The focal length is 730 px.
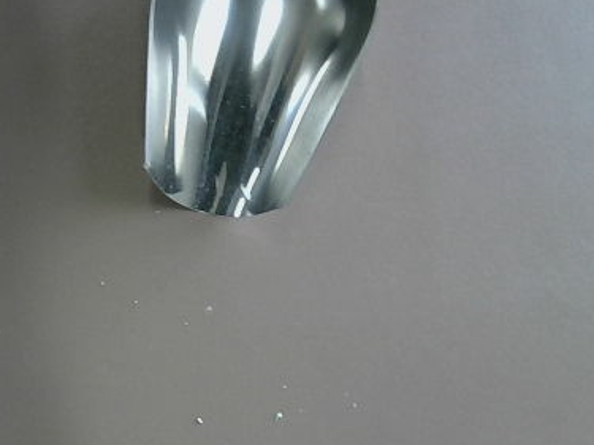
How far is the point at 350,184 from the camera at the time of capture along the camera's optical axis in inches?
14.44

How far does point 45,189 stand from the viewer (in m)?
0.34

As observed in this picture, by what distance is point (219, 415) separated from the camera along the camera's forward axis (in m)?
0.35

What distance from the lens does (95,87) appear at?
34.3cm

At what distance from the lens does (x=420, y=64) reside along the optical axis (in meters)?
0.37

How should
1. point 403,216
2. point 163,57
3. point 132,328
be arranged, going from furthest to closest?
point 403,216
point 132,328
point 163,57

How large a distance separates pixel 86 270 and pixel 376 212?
14.5 cm

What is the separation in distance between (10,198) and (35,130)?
34 mm

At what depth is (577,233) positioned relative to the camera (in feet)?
1.27

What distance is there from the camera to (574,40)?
387 mm

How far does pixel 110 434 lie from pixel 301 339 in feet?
0.34

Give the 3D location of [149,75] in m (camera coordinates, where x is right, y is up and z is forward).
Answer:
(-0.065, 0.065, 0.319)

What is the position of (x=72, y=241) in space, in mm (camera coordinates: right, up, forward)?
(-107, -9, 341)

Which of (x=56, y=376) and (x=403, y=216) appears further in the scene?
(x=403, y=216)

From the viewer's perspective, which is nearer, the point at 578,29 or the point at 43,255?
the point at 43,255

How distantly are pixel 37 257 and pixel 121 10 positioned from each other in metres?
0.12

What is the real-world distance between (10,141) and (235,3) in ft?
0.40

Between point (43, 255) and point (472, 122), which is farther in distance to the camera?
point (472, 122)

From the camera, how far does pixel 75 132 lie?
0.34 meters

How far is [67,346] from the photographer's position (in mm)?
341

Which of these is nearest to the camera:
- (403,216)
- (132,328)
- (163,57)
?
(163,57)

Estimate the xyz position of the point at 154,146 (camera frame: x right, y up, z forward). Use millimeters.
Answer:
(-64, 34, 325)

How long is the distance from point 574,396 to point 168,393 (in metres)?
0.21
